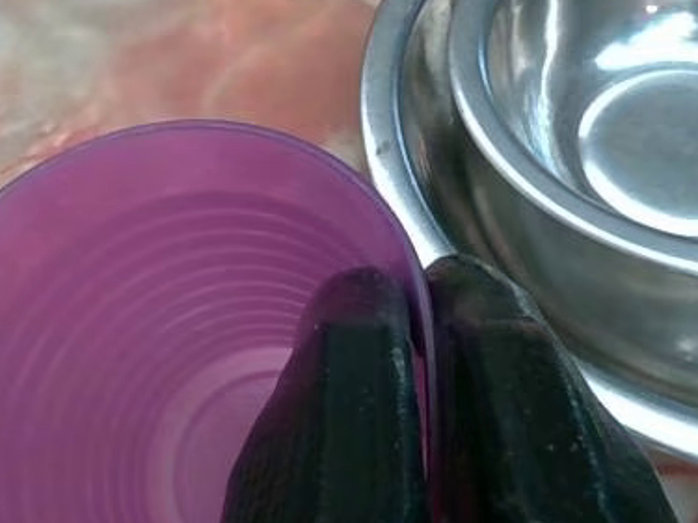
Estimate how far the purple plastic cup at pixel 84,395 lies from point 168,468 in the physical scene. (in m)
Somewhere around 0.024m.

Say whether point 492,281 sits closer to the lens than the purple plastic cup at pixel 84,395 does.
yes

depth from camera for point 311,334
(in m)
I'd say 0.076m.

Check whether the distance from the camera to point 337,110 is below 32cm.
yes

